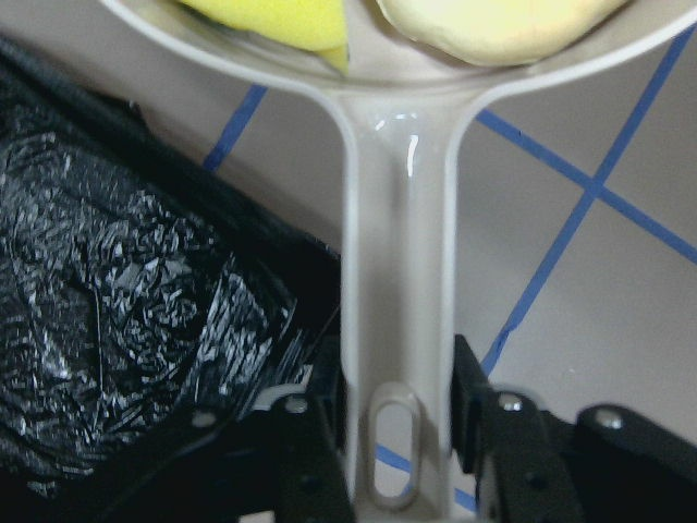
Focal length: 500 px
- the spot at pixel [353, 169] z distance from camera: 138 millimetres.
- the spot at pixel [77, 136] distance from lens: 312 millimetres.
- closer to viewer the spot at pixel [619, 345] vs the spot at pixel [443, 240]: The spot at pixel [443, 240].
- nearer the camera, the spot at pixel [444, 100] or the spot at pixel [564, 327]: The spot at pixel [444, 100].
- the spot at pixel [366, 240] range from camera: 139 millimetres.
